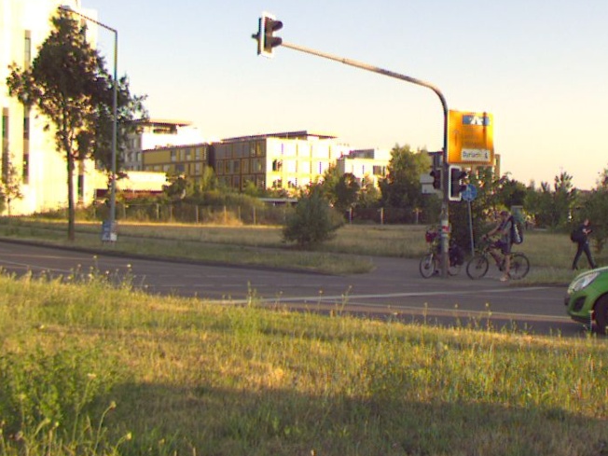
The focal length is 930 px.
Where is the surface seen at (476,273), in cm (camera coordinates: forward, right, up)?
(2690, 507, -128)

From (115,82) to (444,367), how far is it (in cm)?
3942

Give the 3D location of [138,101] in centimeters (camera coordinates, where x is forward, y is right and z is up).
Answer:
(4431, -786, 583)

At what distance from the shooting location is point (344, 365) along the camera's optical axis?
311 inches

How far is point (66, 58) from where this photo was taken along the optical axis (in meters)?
42.9

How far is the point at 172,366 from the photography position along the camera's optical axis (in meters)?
7.88

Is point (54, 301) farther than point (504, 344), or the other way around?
point (54, 301)

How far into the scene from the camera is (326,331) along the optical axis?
9.90 m

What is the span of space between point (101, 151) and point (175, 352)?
39320 millimetres

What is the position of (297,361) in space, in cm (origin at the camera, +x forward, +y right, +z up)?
(820, -5, -113)

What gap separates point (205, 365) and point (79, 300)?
17.0 feet

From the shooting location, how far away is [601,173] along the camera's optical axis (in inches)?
1263

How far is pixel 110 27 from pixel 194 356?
35.4 meters

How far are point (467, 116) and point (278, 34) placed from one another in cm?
716

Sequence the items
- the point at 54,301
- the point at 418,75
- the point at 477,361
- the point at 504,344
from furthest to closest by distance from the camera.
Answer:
the point at 418,75, the point at 54,301, the point at 504,344, the point at 477,361

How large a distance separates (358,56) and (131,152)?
25288 mm

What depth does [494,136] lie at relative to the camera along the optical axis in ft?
87.9

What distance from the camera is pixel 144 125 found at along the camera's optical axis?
4388cm

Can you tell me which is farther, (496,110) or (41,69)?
(41,69)

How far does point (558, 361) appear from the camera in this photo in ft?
27.0

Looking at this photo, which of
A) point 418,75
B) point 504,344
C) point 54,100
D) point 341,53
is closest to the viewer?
point 504,344

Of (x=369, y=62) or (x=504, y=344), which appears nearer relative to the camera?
(x=504, y=344)

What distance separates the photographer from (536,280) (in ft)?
78.6
